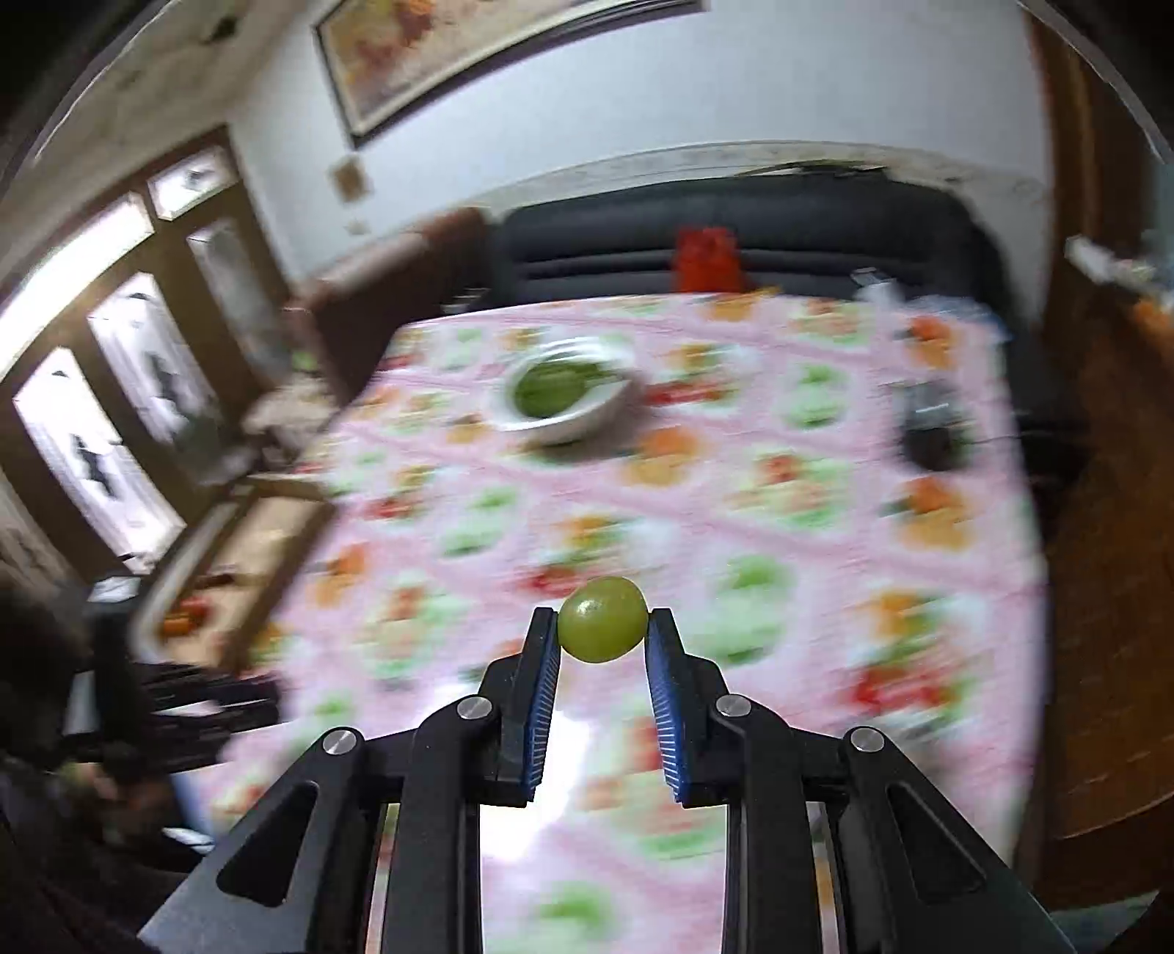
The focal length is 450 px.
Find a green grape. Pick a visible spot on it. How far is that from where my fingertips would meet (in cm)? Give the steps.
Where the fingertips would meet: at (602, 629), depth ≈ 12.9 cm
Green grape: at (605, 614), depth ≈ 10.7 cm
Forward = object depth - fingertip depth = 10.7 - 12.9 = -2.2 cm
Right of the fingertips ≈ 0.1 cm
Down from the fingertips ≈ -1.0 cm
Total distance = √(forward² + right² + down²) = √((-2.2)² + 0.1² + (-1.0)²) = 2.4 cm
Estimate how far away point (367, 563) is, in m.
0.41
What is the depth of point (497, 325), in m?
0.61
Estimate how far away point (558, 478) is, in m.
0.42
